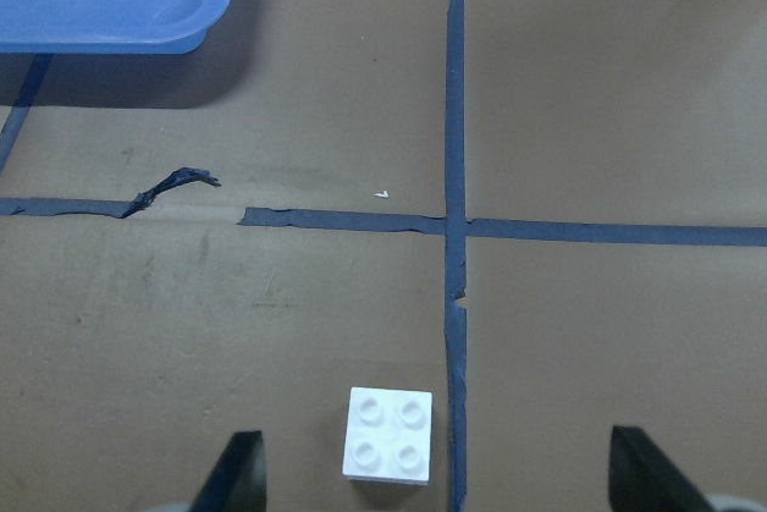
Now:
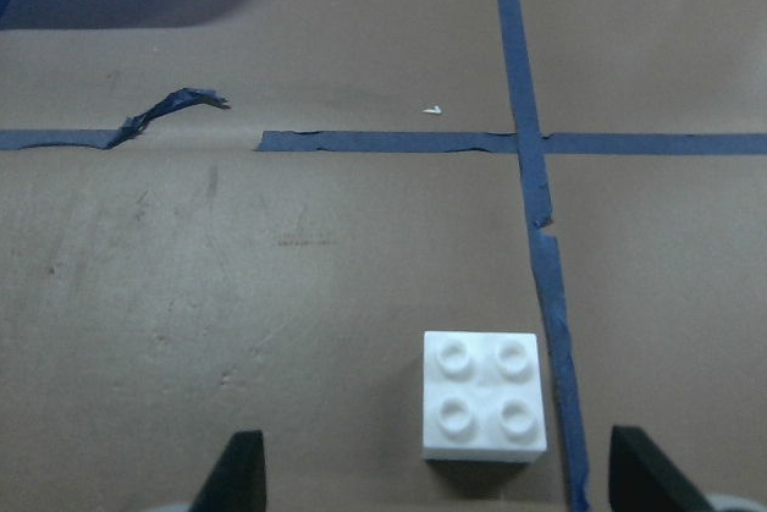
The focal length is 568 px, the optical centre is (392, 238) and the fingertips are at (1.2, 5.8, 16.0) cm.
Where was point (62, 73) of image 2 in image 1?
[87, 149]
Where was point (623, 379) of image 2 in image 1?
[500, 425]
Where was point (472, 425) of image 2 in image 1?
[377, 460]
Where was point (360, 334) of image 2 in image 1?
[309, 381]
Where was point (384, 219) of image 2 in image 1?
[334, 287]
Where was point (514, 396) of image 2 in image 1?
[410, 440]
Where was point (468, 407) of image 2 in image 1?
[376, 446]
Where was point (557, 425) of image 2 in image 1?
[447, 459]
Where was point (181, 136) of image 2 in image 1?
[181, 209]
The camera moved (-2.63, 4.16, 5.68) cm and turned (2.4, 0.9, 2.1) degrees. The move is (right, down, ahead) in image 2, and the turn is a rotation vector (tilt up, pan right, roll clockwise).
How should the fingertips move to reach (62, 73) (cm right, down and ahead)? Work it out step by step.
In image 1: (87, 149)
Lens distortion: small
Without the rotation = (87, 149) rotated by (-2.4, -0.9, -2.1) degrees = (74, 184)
Disparity in y = 184 - 73 = 111 px
Pixels from centre = 184 - 238 = -54 px
Depth = (focal length × move down - pixels from centre × move ahead) / disparity = (568 × 4.16 - (-54) × 5.68) / 111 = (2362.88 - (-306.72)) / 111 = 2669.6 / 111 = 24.1 cm
Right of the camera = (x - centre x) × depth / focal length = (62 - 392) × 24.1 / 568 = -14.0 cm
Down from the camera = (y - centre y) × depth / focal length = (73 - 238) × 24.1 / 568 = -7.0 cm
Offset = (right, down, depth) - fingertips = (-14.0, -7.0, 24.1) - (1.2, 5.8, 16.0) = (-15.2, -12.8, 8.1) cm
Between the fingers? no
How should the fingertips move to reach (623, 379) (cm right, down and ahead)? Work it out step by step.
In image 1: (500, 425)
Lens distortion: small
Without the rotation = (500, 425) rotated by (-2.4, -0.9, -2.1) degrees = (500, 447)
Disparity in x = 500 - 623 = -123 px
Pixels from centre = 500 - 392 = 108 px
Depth = (focal length × move right - pixels from centre × move ahead) / disparity = (568 × (-2.63) - 108 × 5.68) / (-123) = (-1493.84 - 613.44) / (-123) = -2107.28 / (-123) = 17.1 cm
Right of the camera = (x - centre x) × depth / focal length = (623 - 392) × 17.1 / 568 = 7.0 cm
Down from the camera = (y - centre y) × depth / focal length = (379 - 238) × 17.1 / 568 = 4.2 cm
Offset = (right, down, depth) - fingertips = (7.0, 4.2, 17.1) - (1.2, 5.8, 16.0) = (5.8, -1.6, 1.1) cm
Between the fingers? no
